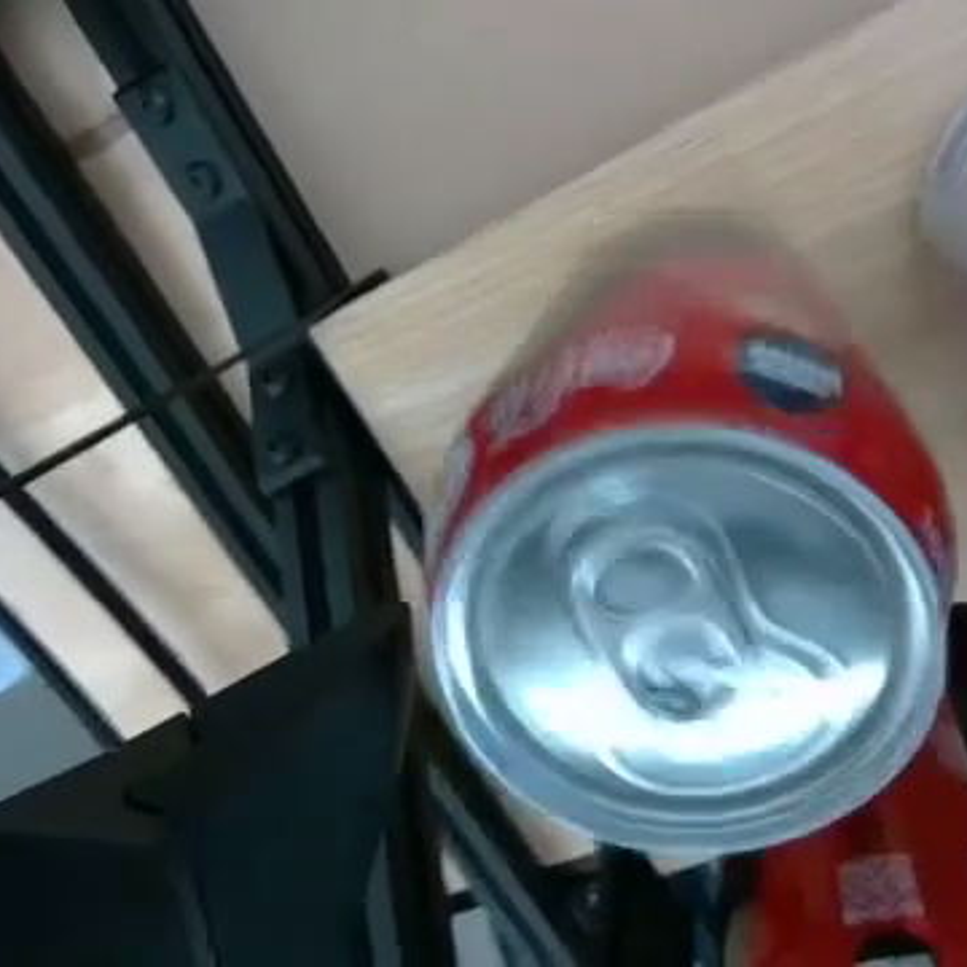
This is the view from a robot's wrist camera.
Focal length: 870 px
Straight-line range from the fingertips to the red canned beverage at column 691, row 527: 0.026 m.
